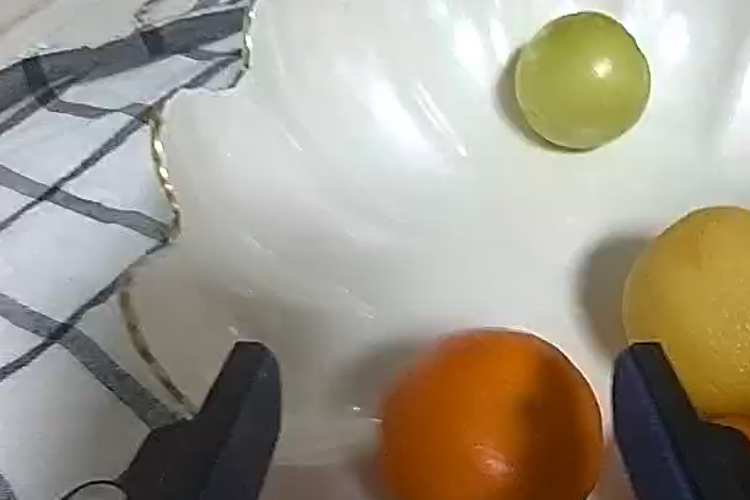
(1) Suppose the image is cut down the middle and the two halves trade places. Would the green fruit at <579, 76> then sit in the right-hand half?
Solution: no
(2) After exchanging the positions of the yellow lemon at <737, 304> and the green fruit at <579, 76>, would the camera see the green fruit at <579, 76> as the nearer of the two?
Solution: yes
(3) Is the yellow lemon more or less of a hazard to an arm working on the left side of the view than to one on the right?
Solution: less
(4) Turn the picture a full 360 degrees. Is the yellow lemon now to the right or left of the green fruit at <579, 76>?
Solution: right
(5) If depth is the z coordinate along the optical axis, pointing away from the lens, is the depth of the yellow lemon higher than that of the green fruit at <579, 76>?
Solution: no
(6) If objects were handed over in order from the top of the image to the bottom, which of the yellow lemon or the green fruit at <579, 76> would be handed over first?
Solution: the green fruit
